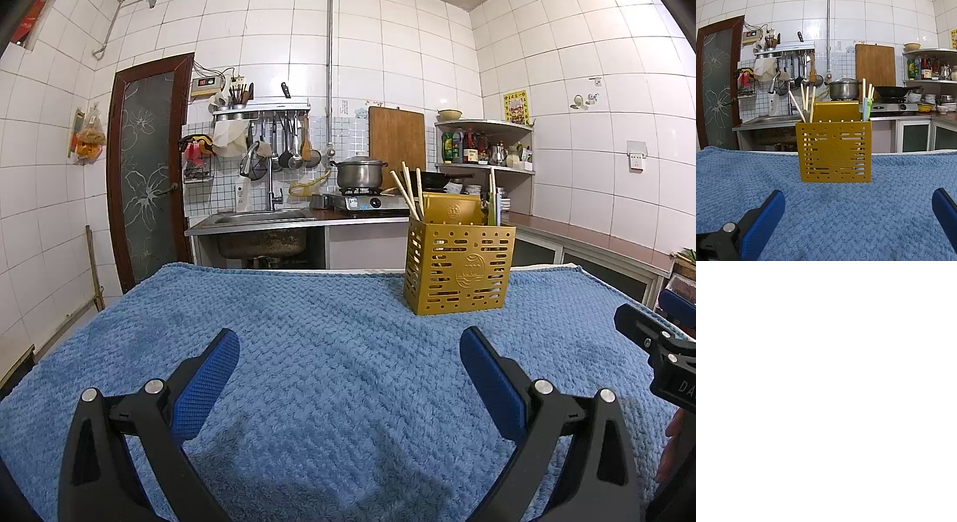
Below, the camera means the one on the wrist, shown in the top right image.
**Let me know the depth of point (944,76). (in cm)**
Its depth is about 140.1cm.

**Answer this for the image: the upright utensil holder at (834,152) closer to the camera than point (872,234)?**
no

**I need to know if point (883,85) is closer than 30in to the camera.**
no

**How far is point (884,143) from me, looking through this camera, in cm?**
Maybe 134.7cm.

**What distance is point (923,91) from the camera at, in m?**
Depth: 1.789m.

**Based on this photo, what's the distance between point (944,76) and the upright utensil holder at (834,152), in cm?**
Straight line: 162.7cm.

